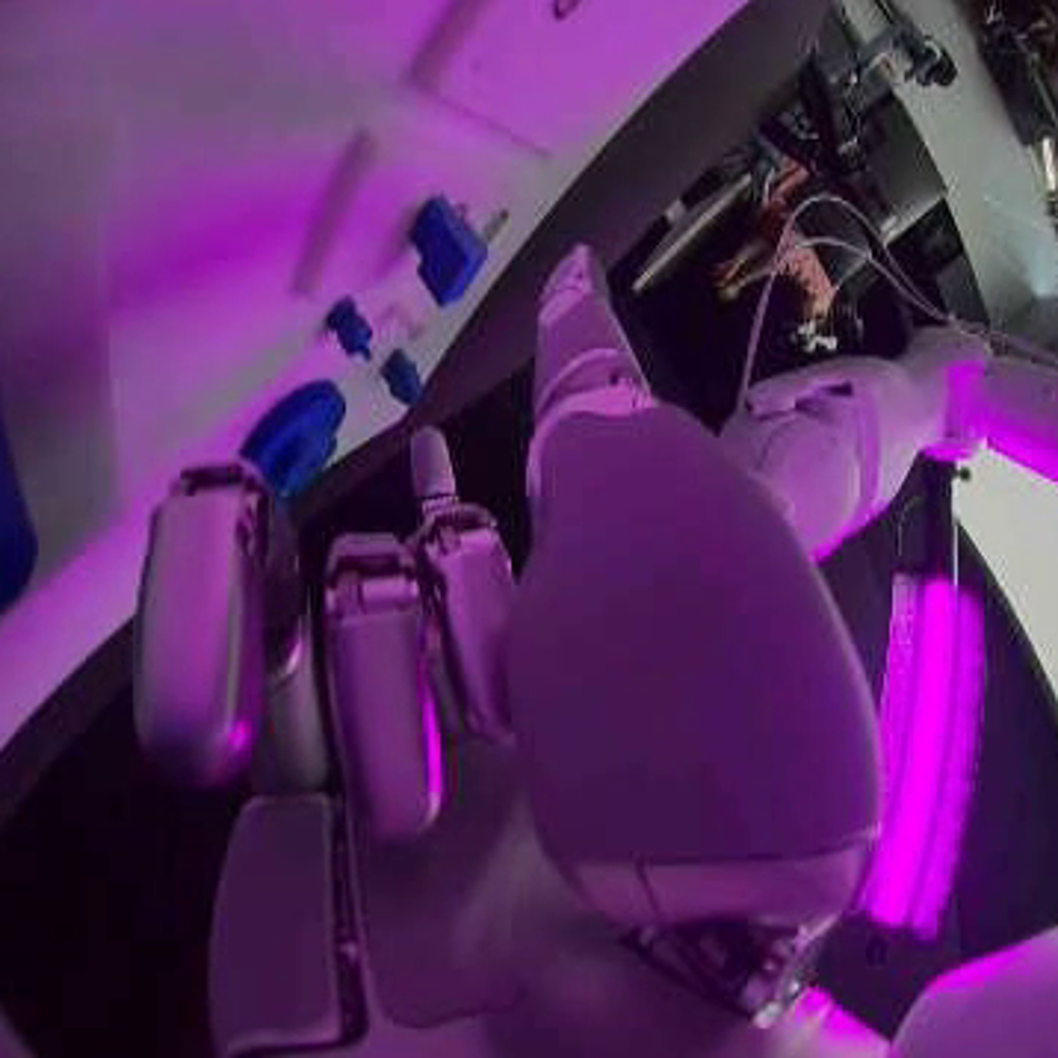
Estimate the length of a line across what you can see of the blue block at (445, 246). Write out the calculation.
Real span ≈ 2.1 cm
Edge pixels: (420, 272), (466, 226)
Span in the image = sqrt((466 - 420)^2 + (272 - 226)^2) = 65 px
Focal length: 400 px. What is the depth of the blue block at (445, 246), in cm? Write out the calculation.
Depth = focal length * real span / span in the image = 400 * 2.1 / 65 = 12.9 cm
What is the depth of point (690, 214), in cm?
131.1
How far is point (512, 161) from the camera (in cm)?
14.8
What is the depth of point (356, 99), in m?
0.074
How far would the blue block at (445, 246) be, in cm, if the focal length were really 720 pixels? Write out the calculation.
Depth = focal length * real span / span in the image = 720 * 2.1 / 65 = 23.3 cm
